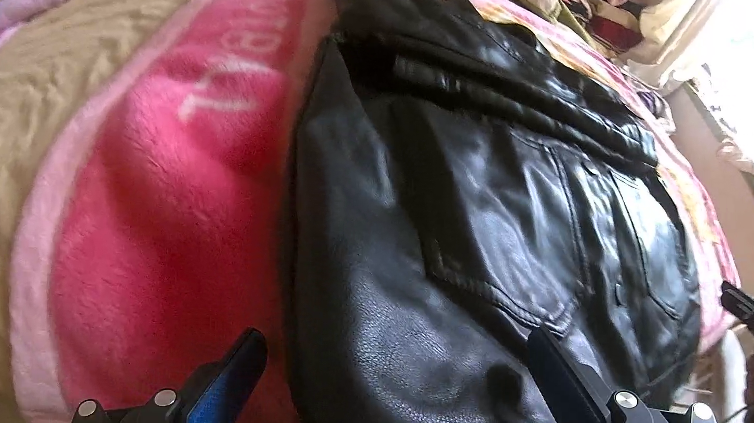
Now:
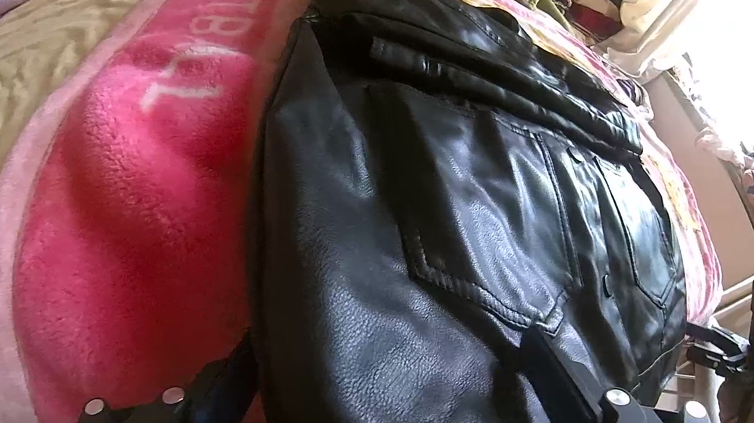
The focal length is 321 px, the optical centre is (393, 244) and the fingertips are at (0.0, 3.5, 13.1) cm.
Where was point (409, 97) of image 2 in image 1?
[429, 112]
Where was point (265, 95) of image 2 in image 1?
[295, 108]
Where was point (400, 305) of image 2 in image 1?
[417, 298]
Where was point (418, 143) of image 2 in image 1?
[437, 155]
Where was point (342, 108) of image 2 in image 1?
[367, 122]
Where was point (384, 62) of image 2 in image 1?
[406, 79]
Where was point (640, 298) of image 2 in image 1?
[653, 308]
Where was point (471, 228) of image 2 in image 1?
[485, 233]
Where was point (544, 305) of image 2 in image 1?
[554, 308]
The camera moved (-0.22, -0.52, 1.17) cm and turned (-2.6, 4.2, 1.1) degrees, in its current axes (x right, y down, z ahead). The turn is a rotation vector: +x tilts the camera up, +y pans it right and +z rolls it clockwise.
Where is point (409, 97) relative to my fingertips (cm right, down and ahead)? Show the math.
Match in image 1: (429, 112)
Lens distortion: small
Without the rotation = (429, 112) rotated by (2.6, -4.2, -1.1) degrees = (403, 95)
Disparity in x = 403 - 409 = -6 px, too small to triangulate
Depth ≈ 16.9 cm
Right of the camera ≈ 0.9 cm
Down from the camera ≈ -8.4 cm
Offset = (right, down, depth) - fingertips = (0.9, -8.4, 16.9) - (0.0, 3.5, 13.1) = (0.9, -11.9, 3.8) cm
Would the fingertips close on that exact spot? no
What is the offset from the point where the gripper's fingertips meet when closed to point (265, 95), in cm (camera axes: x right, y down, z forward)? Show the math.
Match in image 1: (295, 108)
Lens distortion: too large to triangulate
Depth ≈ 14.6 cm
Right of the camera ≈ -6.8 cm
Down from the camera ≈ -7.8 cm
Offset = (right, down, depth) - fingertips = (-6.8, -7.8, 14.6) - (0.0, 3.5, 13.1) = (-6.8, -11.3, 1.5) cm
Would the fingertips close on that exact spot? no
